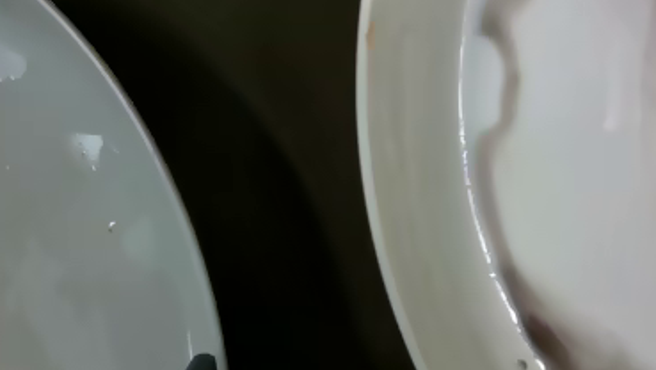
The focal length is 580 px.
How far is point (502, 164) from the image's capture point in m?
0.093

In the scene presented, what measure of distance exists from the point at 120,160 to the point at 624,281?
8.5 centimetres

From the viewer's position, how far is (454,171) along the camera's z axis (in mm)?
92

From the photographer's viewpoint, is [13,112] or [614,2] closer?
[614,2]

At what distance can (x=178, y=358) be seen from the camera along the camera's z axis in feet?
0.339

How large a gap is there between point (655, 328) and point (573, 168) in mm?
26

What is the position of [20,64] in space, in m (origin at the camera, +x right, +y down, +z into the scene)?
(-0.061, -0.024, 0.106)

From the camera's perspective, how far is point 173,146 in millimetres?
107

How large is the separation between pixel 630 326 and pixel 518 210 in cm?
2.3

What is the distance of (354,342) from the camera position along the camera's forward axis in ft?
0.340

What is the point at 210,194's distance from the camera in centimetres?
10.6

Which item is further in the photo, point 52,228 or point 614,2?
point 52,228

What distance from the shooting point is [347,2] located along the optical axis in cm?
10.1

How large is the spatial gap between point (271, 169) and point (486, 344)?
0.045 meters

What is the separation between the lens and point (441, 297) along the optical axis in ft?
0.298

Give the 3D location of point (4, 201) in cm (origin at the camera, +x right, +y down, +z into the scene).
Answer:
(-6.6, 0.4, 10.9)
